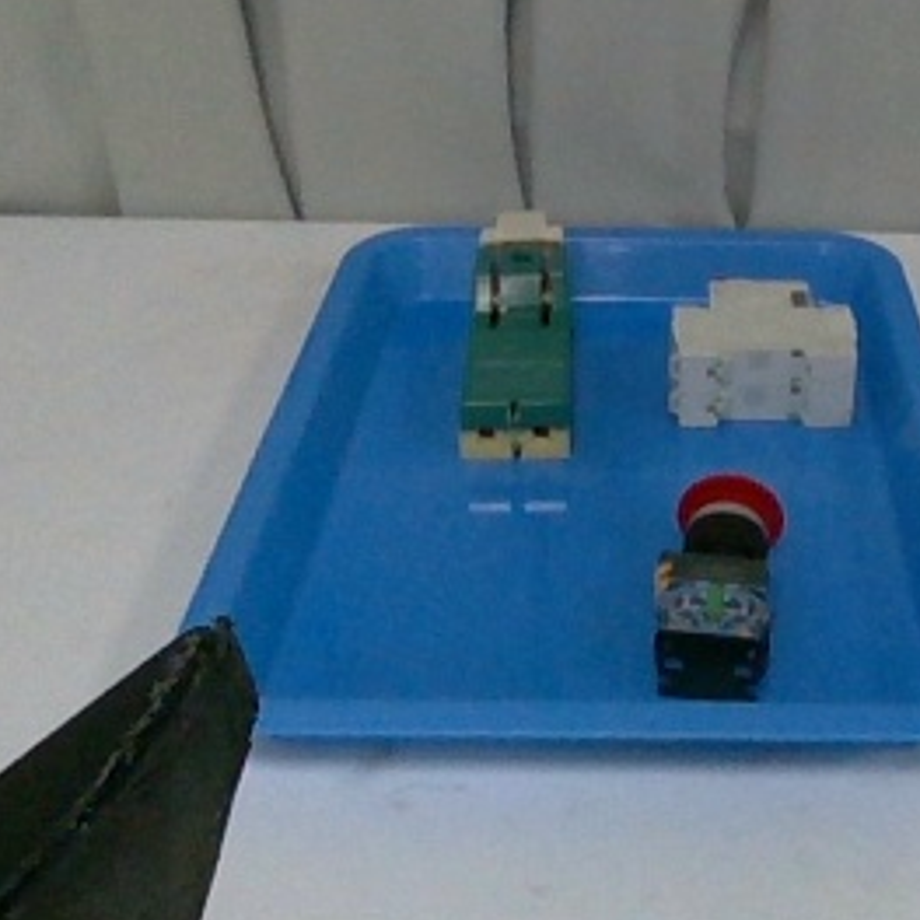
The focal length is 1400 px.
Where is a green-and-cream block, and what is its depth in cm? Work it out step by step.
Position in the image: (519, 344)
Edges: (470, 337), (571, 337)
Apparent span = 571 - 470 = 101 px
Real span ~ 4.2 cm
Distance = focal length * real span / apparent span = 1400 * 4.2 / 101 = 58.2 cm
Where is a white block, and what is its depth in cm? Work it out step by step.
Position in the image: (767, 358)
Edges: (673, 355), (855, 355)
Apparent span = 855 - 673 = 182 px
Real span ~ 7.4 cm
Distance = focal length * real span / apparent span = 1400 * 7.4 / 182 = 56.9 cm
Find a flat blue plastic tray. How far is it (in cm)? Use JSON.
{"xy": [425, 606], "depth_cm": 49.0}
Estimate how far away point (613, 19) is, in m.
0.671
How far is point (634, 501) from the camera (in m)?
0.544
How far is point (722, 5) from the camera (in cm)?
66.5
